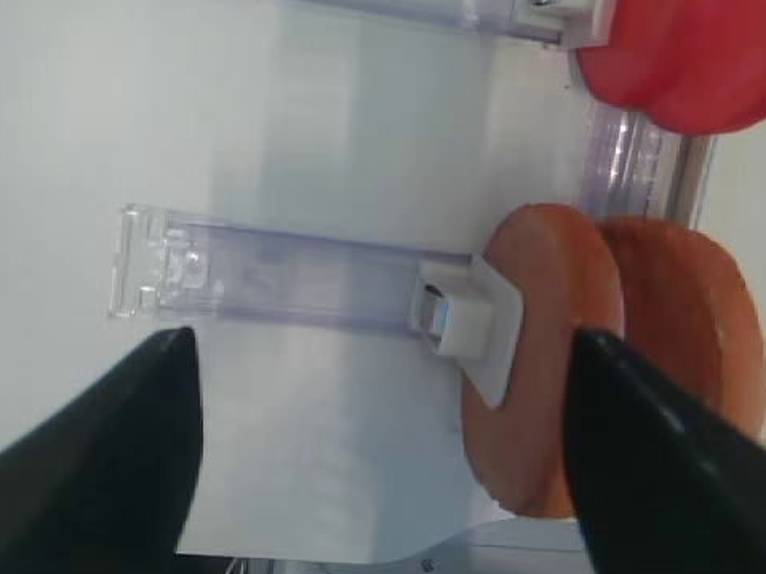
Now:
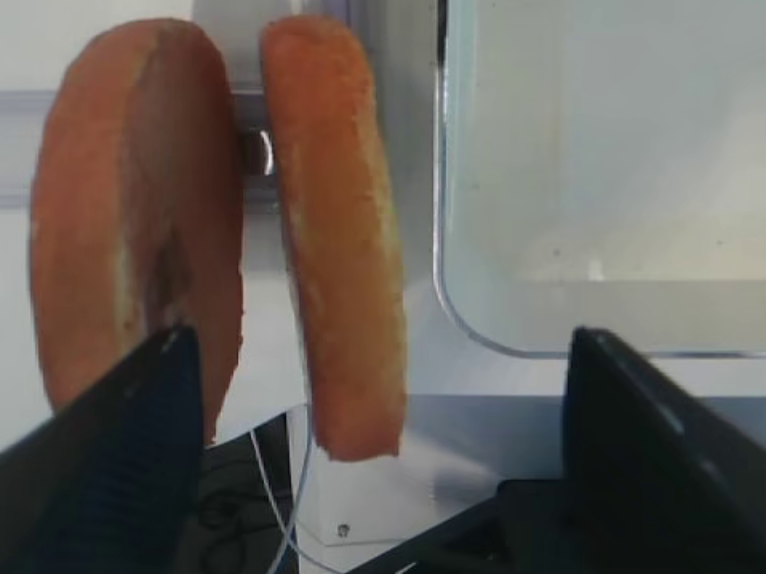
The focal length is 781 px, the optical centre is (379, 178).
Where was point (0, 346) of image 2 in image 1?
[259, 448]
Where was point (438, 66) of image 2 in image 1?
hidden
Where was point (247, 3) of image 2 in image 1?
[534, 201]
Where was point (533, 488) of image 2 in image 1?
out of view
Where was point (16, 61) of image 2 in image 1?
[365, 217]
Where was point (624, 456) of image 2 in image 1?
on the gripper
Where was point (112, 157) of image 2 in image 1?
[617, 281]
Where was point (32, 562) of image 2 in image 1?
on the gripper
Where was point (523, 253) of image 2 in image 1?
hidden
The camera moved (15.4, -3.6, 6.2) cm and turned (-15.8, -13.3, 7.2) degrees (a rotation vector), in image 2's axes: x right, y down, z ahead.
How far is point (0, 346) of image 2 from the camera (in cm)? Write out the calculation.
Match in image 1: (259, 448)
Lens distortion: small
Without the rotation = (259, 448) rotated by (15.8, 13.3, -7.2) degrees = (463, 223)
Shift in x = 463 - 0 = 463 px
Pixels from centre = 463 - 379 = 84 px
Depth = (focal length * move right - pixels from centre * move ahead) / shift = (781 * 15.4 - 84 * 6.2) / 463 = (12027.4 - 520.8) / 463 = 11506.6 / 463 = 24.9 cm
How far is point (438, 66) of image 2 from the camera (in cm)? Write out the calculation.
Match in image 1: hidden, so can't triangulate
Depth by eye ≈ 20.8 cm
